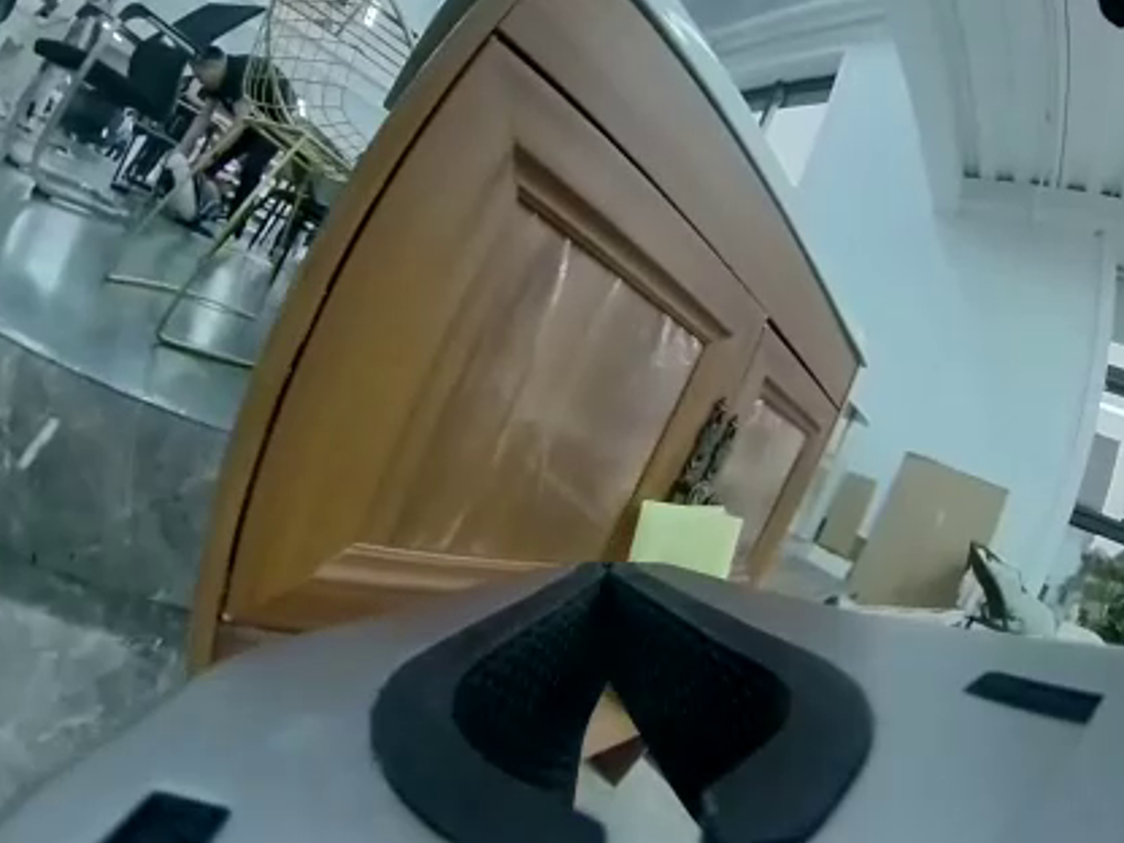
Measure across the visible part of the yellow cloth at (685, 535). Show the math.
Actual size ≈ 6.9 cm
Endpoints: (638, 526), (733, 545)
Apparent size = √((733 − 638)² + (545 − 526)²) = 97 px
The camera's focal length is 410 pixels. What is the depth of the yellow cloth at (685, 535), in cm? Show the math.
Distance from the camera = focal length × actual size / apparent size = 410 × 6.9 / 97 = 29.2 cm
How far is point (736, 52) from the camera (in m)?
4.12
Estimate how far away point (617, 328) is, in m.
0.23
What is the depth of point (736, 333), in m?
0.29
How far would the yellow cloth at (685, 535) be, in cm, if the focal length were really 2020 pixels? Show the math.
Distance from the camera = focal length × actual size / apparent size = 2020 × 6.9 / 97 = 143.7 cm
